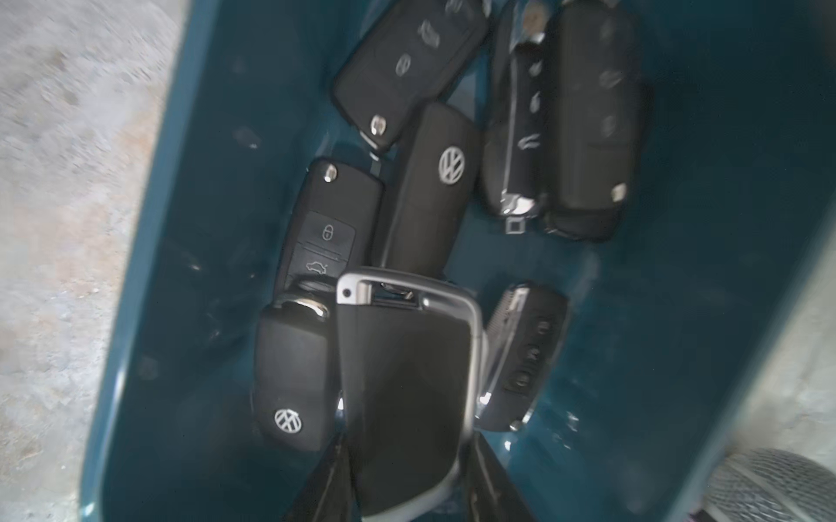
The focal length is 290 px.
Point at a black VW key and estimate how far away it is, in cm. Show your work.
Position in the image: (335, 212)
Edges: (290, 223), (369, 242)
Span in pixels = √((369 − 290)² + (242 − 223)²) = 81 px
True span ≈ 3.3 cm
Depth = focal length × true span ÷ span in pixels = 290 × 3.3 ÷ 81 = 11.8 cm
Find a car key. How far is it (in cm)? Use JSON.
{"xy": [416, 49], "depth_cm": 11.0}
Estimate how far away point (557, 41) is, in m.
0.098
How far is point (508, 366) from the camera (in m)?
0.126
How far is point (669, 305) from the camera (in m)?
0.108
